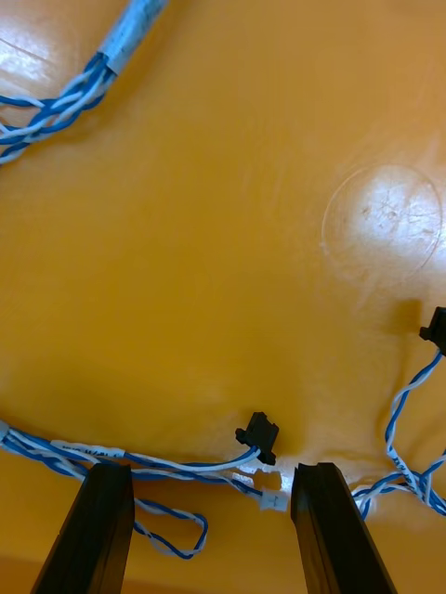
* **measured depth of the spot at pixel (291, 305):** 9.7 centimetres
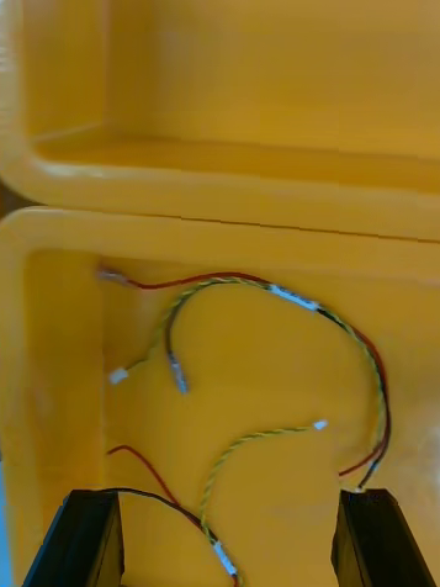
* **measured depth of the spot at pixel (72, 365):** 21.9 centimetres
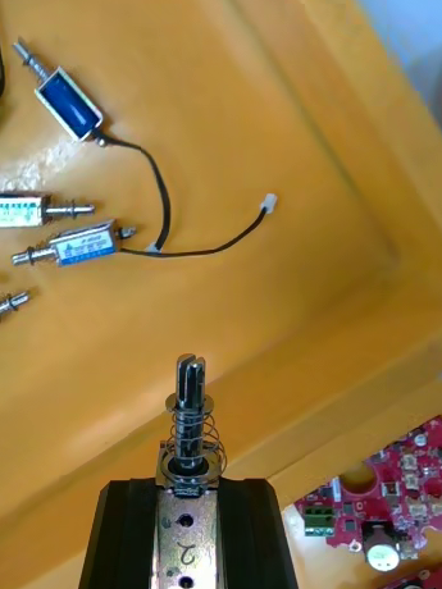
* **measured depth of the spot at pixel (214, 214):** 24.1 centimetres
